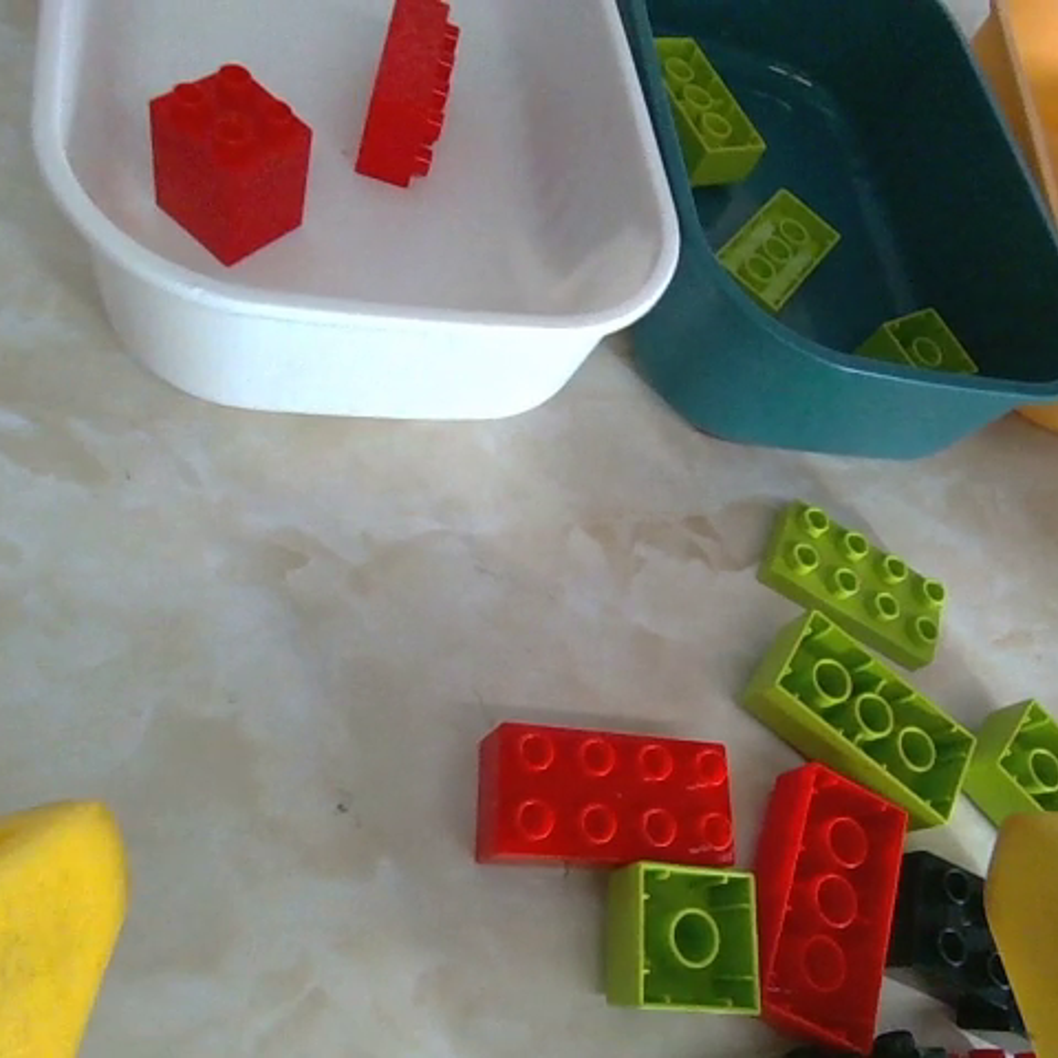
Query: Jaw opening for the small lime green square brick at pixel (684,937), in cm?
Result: About 3.7 cm
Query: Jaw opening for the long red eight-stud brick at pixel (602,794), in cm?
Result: About 3.2 cm
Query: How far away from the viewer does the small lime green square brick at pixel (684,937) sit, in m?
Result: About 0.209 m
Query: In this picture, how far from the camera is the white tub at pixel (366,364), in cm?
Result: About 22.2 cm
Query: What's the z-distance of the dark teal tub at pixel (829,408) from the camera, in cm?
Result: About 27.1 cm
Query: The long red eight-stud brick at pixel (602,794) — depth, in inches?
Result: About 8.4 in
